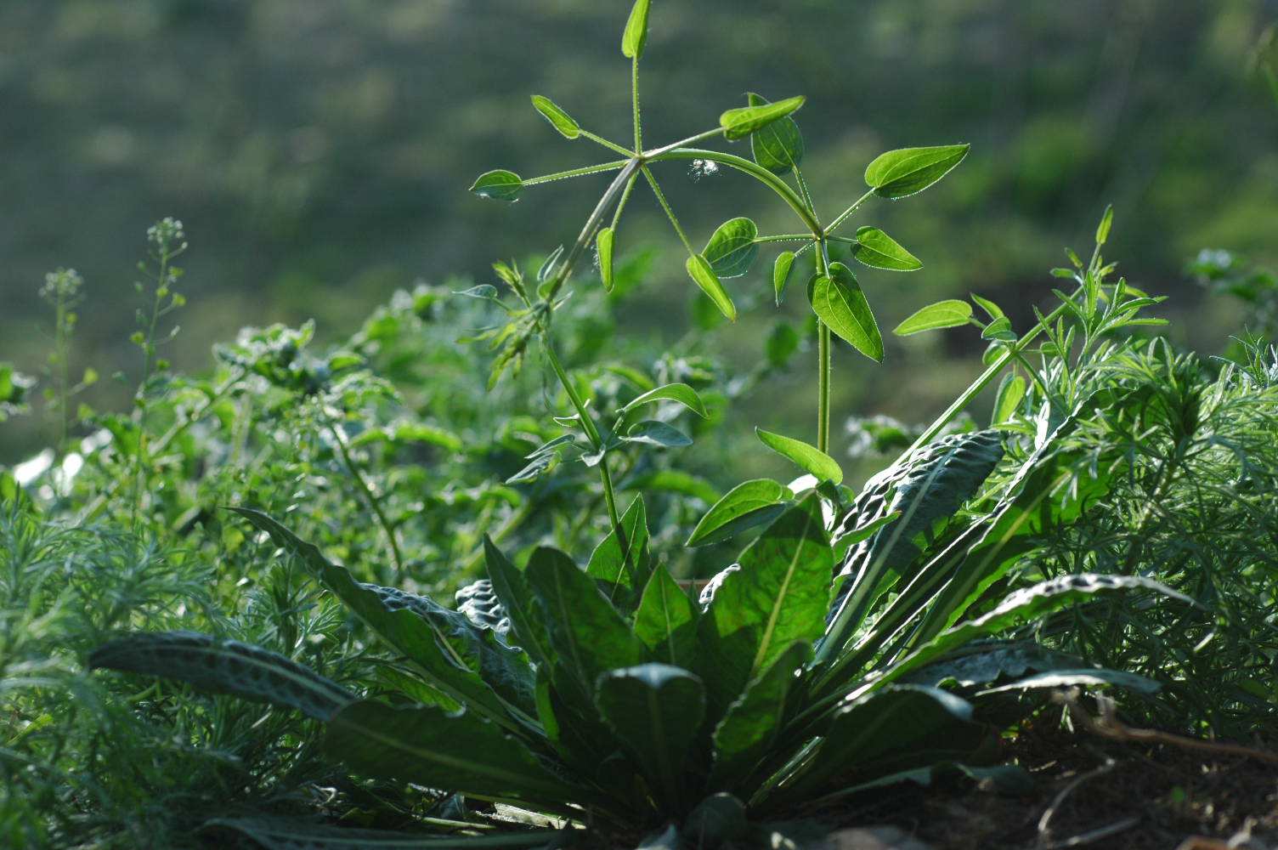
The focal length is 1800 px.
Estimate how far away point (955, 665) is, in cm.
59.4
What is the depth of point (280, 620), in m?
0.65
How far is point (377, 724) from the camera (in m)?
0.55
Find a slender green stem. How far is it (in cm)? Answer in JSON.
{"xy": [822, 362], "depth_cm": 66.5}
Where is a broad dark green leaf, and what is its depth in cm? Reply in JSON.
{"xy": [1032, 611], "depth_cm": 58.0}
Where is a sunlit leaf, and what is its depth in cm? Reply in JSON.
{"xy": [846, 311], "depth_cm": 63.8}
